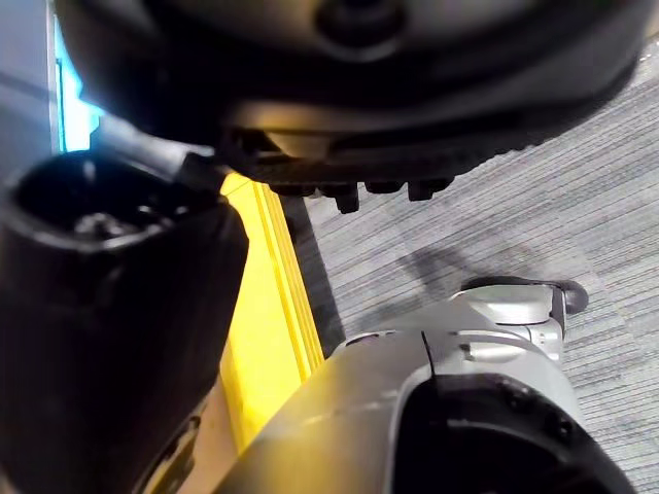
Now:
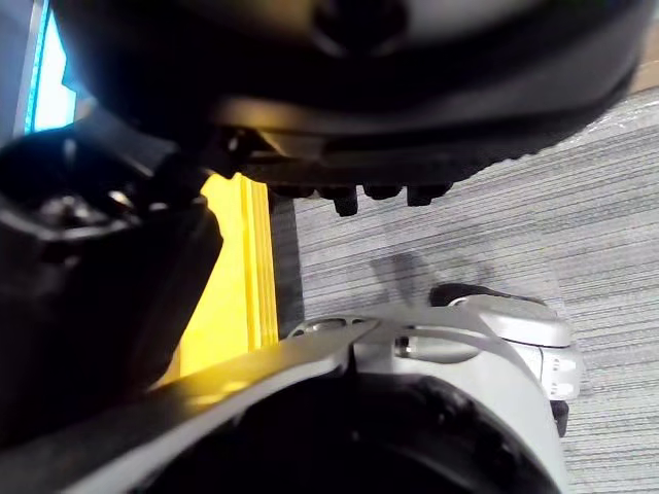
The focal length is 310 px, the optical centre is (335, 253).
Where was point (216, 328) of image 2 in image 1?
[266, 362]
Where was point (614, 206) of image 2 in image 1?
[625, 169]
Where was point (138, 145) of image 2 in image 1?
moved
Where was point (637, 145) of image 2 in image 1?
[634, 104]
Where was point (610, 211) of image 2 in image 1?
[622, 175]
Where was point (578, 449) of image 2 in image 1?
[644, 418]
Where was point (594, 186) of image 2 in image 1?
[600, 154]
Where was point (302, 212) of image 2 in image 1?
[322, 237]
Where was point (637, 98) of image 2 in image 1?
hidden
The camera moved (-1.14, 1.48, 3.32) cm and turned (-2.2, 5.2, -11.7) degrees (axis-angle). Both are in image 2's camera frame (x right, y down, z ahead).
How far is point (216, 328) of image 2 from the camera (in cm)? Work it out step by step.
Match in image 1: (266, 362)
Lens distortion: small
With the camera's turn undone = (266, 362) rotated by (2.2, -5.2, 11.7) degrees = (217, 332)
Parallax in y = 332 − 328 = 4 px, too small to triangulate
Estimated depth ≈ 51.1 cm
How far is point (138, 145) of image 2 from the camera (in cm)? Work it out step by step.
Match in image 1: it moved, so can't triangulate
Estimated depth ≈ 5.2 cm
